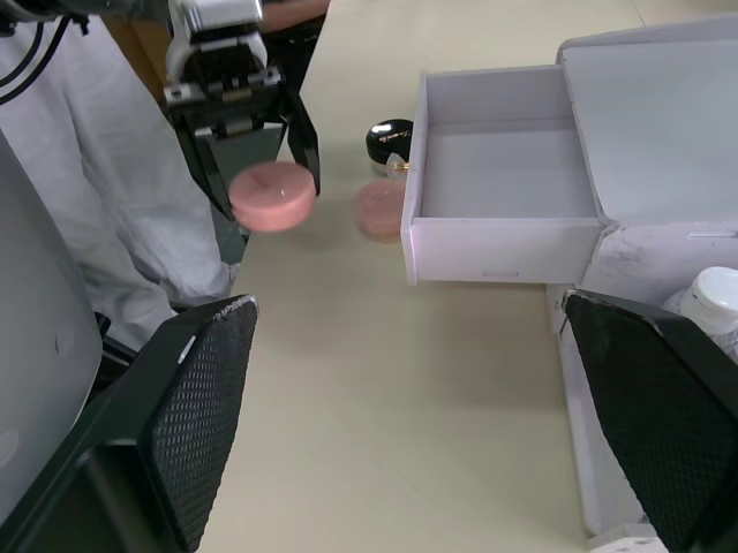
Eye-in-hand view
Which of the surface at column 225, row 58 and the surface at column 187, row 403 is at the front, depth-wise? Looking at the surface at column 225, row 58 and the surface at column 187, row 403, the camera sits closer to the surface at column 187, row 403.
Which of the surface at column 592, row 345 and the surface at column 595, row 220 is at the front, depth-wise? Looking at the surface at column 592, row 345 and the surface at column 595, row 220, the camera sits closer to the surface at column 592, row 345.
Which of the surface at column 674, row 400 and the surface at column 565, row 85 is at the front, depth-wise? Looking at the surface at column 674, row 400 and the surface at column 565, row 85, the camera sits closer to the surface at column 674, row 400.
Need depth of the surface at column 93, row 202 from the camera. Relative to the camera, the surface at column 93, row 202 sits at a depth of 81 centimetres.
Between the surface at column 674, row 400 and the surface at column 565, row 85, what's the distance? The distance separating the surface at column 674, row 400 and the surface at column 565, row 85 is roughly 29 centimetres.
